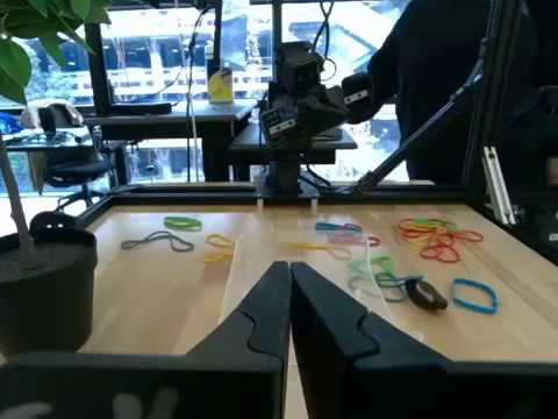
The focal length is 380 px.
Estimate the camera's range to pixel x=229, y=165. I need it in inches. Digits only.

44.5

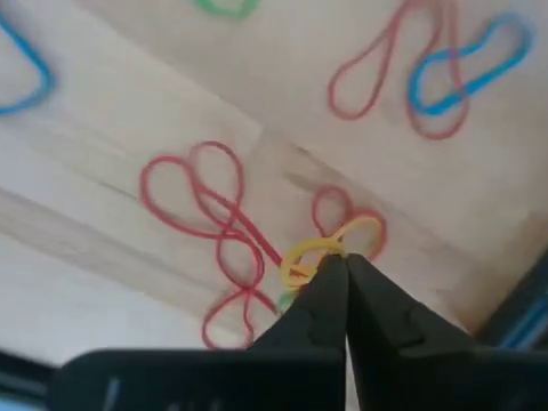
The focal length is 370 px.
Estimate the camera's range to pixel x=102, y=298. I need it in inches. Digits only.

8.5

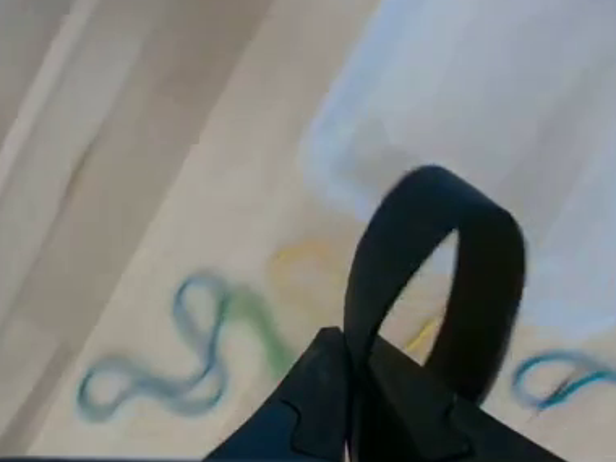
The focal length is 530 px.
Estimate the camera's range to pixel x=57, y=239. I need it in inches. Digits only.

11.5

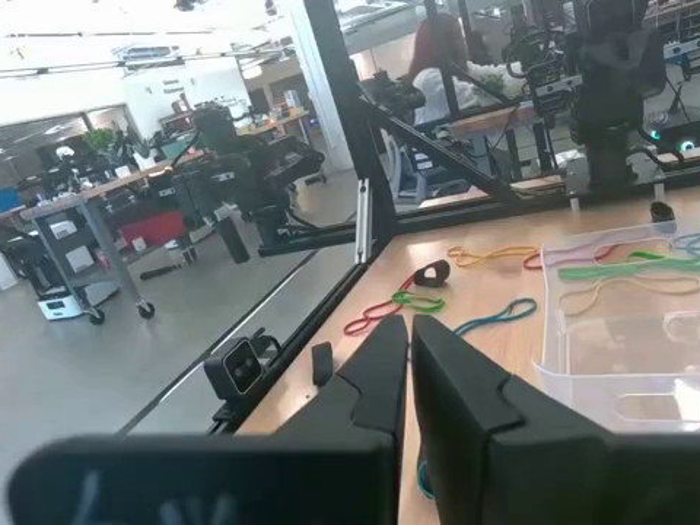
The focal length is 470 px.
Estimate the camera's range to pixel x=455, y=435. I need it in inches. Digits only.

2.8

